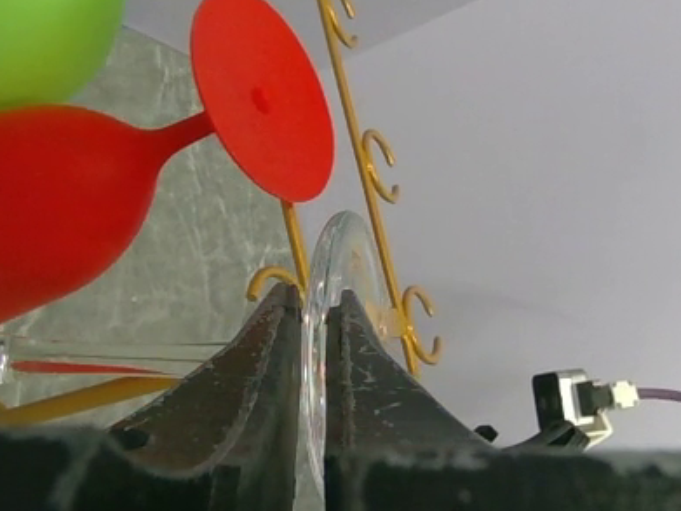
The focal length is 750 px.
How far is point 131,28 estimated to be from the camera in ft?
2.477

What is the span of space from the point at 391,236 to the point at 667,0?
388mm

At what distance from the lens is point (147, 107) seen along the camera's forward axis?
2.439 feet

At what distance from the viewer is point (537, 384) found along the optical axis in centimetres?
53.6

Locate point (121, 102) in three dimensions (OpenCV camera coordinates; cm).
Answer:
(-20.9, -14.7, 71.1)

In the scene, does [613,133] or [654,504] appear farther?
[613,133]

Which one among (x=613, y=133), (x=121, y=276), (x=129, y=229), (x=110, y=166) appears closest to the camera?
(x=110, y=166)

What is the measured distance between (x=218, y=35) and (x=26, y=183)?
0.091 m

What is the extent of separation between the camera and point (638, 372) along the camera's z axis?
753mm

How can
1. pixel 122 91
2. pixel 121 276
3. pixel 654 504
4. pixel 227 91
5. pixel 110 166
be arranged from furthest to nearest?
pixel 122 91 > pixel 121 276 > pixel 110 166 > pixel 227 91 > pixel 654 504

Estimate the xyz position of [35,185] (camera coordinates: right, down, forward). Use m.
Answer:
(-0.108, -0.025, 0.266)

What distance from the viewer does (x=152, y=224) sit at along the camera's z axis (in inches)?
27.65

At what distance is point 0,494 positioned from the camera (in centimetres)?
3.3

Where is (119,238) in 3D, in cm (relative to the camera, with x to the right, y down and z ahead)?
(-8.4, -0.7, 28.8)

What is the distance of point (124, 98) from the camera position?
0.716 meters

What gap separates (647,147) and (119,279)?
1.728 ft

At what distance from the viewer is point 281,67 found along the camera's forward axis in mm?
263

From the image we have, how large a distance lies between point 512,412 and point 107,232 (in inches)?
24.49

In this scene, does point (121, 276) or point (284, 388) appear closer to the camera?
point (284, 388)

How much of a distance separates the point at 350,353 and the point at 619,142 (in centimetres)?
73.1

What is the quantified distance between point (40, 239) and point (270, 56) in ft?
0.347

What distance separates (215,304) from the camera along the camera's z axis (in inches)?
29.45

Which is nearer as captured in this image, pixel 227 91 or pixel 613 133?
pixel 227 91
